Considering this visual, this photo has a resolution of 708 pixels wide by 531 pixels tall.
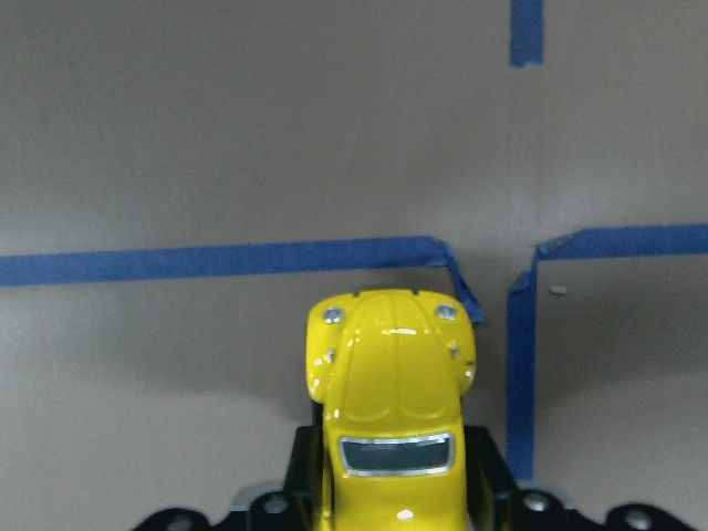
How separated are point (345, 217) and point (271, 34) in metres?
0.060

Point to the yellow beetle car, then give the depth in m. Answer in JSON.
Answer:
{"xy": [387, 410], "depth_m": 0.129}

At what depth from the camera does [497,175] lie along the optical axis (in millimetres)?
166

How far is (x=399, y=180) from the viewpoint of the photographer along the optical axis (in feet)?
0.542

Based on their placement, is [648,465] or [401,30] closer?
[401,30]

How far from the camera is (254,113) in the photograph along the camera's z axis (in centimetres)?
16.0

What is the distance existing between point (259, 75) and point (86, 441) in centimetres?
14.0

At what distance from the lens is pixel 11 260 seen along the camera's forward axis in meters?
0.168

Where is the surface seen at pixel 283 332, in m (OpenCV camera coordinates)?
(-0.026, 0.023, 0.175)

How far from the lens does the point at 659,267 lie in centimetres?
17.2

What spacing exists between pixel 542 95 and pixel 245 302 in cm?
11.7

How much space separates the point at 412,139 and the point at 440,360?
0.071 m

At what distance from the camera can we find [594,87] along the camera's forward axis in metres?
0.161

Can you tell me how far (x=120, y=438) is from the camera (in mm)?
182

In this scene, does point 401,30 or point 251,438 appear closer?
point 401,30

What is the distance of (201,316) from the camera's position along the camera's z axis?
173 millimetres

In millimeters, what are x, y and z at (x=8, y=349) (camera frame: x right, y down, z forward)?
(-120, 29, 174)
